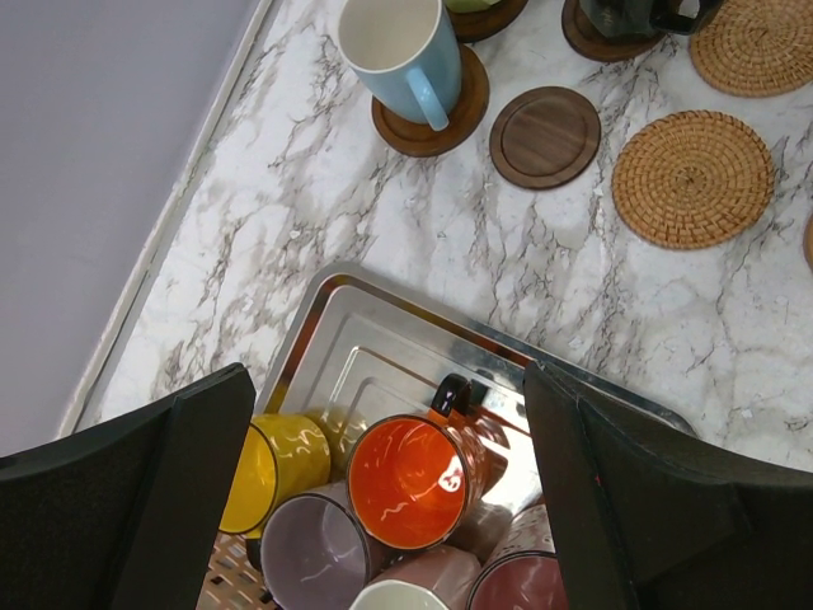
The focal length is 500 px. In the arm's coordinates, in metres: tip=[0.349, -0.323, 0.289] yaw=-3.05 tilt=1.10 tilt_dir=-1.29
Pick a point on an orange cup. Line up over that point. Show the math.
Orange cup: pixel (419, 467)
Where the gripper would land: (518, 393)
Gap right in the image: about -0.081 m
Gap up in the image: about -0.058 m
Image right, in the arm's axes = (cos(yaw), sin(yaw)) = (cos(-3.05), sin(-3.05)) = (-0.996, -0.091)
Image up, in the arm's axes = (-sin(yaw), cos(yaw)) = (0.091, -0.996)
Move = gap right * image right + gap up * image up = -0.081 * (-0.996, -0.091) + (-0.058) * (0.091, -0.996) = (0.075, 0.065) m
New position = tip + move = (0.349, -0.323) + (0.075, 0.065) = (0.424, -0.258) m
Distance to move = sqrt(0.075^2 + 0.065^2) = 0.099 m
Lined up before the move (within 0.02 m)? 0.099 >= 0.02, so no
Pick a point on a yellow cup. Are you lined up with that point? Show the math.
Yellow cup: pixel (283, 463)
Where the gripper would land: (518, 393)
Gap right in the image: about -0.164 m
Gap up in the image: about -0.050 m
Image right, in the arm's axes = (cos(yaw), sin(yaw)) = (cos(-3.05), sin(-3.05)) = (-0.996, -0.091)
Image up, in the arm's axes = (-sin(yaw), cos(yaw)) = (0.091, -0.996)
Move = gap right * image right + gap up * image up = -0.164 * (-0.996, -0.091) + (-0.050) * (0.091, -0.996) = (0.159, 0.065) m
New position = tip + move = (0.349, -0.323) + (0.159, 0.065) = (0.508, -0.258) m
Distance to move = sqrt(0.159^2 + 0.065^2) = 0.172 m
Lined up (within 0.02 m)? 0.172 >= 0.02, so no
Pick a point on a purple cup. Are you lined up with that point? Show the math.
Purple cup: pixel (320, 558)
Where the gripper would land: (518, 393)
Gap right in the image: about -0.164 m
Gap up in the image: about -0.132 m
Image right, in the arm's axes = (cos(yaw), sin(yaw)) = (cos(-3.05), sin(-3.05)) = (-0.996, -0.091)
Image up, in the arm's axes = (-sin(yaw), cos(yaw)) = (0.091, -0.996)
Move = gap right * image right + gap up * image up = -0.164 * (-0.996, -0.091) + (-0.132) * (0.091, -0.996) = (0.151, 0.146) m
New position = tip + move = (0.349, -0.323) + (0.151, 0.146) = (0.500, -0.177) m
Distance to move = sqrt(0.151^2 + 0.146^2) = 0.210 m
Lined up (within 0.02 m)? 0.210 >= 0.02, so no
